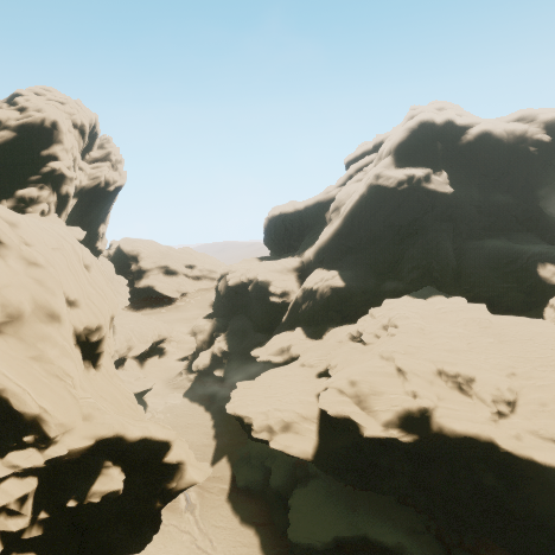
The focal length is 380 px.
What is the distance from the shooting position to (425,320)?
146ft

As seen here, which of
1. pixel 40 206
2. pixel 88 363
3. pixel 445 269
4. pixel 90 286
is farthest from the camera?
pixel 445 269

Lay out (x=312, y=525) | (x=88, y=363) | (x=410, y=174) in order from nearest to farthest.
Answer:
1. (x=88, y=363)
2. (x=312, y=525)
3. (x=410, y=174)

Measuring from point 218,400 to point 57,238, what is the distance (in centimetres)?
3906

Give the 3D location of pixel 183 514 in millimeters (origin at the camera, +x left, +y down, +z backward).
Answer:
(10862, 27241, -45554)

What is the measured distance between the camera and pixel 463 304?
47836mm

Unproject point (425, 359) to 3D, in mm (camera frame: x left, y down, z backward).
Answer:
(-13894, 7657, -36003)

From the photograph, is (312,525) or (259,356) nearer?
(312,525)

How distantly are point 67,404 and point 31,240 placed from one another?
43.5 feet

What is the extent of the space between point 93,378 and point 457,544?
33370 millimetres

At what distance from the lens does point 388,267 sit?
6156 cm

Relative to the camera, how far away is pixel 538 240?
2333 inches

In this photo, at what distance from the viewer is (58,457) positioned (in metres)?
21.1

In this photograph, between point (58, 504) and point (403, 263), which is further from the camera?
point (403, 263)

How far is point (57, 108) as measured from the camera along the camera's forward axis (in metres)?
48.6

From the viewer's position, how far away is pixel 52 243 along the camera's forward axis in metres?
30.0

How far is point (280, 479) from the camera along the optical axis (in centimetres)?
4664

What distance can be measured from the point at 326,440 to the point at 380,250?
1466 inches

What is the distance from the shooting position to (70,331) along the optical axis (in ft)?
92.7

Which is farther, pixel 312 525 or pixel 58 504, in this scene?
pixel 312 525

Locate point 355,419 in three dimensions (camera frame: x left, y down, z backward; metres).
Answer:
(-6.45, 11.63, -32.00)

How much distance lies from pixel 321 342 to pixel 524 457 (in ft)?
88.2

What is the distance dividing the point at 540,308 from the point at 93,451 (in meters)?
53.5
